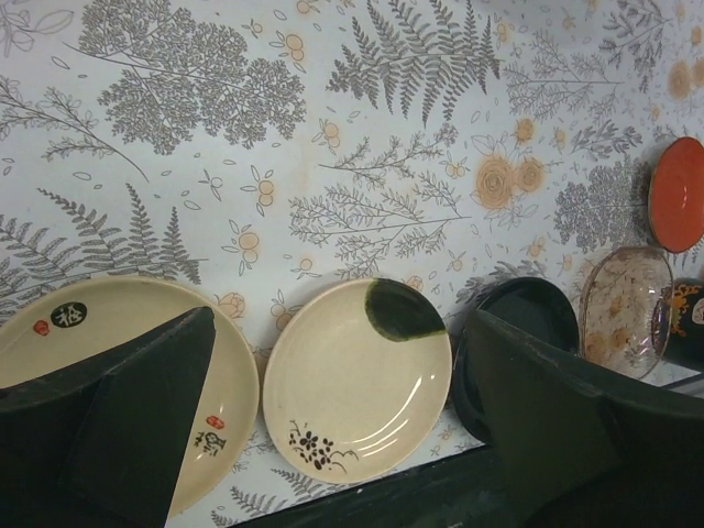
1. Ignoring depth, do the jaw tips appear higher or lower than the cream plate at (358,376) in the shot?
higher
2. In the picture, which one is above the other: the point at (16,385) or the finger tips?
the finger tips
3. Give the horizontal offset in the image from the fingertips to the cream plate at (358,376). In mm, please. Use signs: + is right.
+12
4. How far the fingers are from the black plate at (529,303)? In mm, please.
285
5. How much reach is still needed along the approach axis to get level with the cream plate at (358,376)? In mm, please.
62
